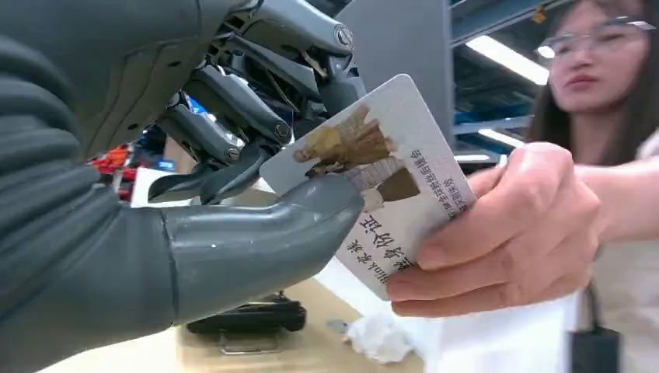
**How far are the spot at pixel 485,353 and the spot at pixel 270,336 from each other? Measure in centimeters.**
36.2

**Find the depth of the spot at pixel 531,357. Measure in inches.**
12.9

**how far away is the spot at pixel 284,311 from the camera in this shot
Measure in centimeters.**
57.0

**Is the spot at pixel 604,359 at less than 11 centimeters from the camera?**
no

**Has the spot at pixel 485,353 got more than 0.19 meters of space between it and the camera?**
yes

